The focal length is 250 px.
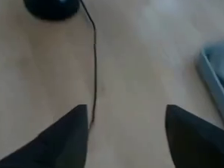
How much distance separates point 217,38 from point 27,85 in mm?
260

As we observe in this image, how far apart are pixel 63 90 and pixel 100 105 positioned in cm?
4.0

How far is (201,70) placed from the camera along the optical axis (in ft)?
0.981

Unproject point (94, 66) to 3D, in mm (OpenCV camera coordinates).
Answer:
(-20, -19, 272)

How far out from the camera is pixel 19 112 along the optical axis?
0.230 metres

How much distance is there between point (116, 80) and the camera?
272mm

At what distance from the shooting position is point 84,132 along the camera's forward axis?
9.2cm

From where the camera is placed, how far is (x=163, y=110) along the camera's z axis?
0.273 metres

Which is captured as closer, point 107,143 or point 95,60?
point 107,143

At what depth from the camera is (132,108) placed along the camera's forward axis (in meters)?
0.264

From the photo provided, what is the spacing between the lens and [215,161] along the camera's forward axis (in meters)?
0.069

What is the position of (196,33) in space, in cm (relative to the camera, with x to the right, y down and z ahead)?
(11.5, -6.9, 33.8)

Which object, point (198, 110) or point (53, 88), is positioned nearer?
point (53, 88)

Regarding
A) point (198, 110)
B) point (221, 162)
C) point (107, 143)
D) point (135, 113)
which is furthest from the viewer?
point (198, 110)

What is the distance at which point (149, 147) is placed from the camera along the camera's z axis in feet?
0.821

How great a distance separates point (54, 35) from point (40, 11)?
31 mm

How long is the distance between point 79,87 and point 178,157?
177 millimetres
